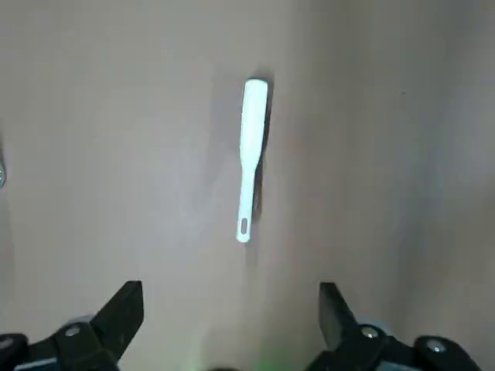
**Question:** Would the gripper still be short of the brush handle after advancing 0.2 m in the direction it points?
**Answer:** yes

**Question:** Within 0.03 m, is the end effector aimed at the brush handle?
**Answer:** no

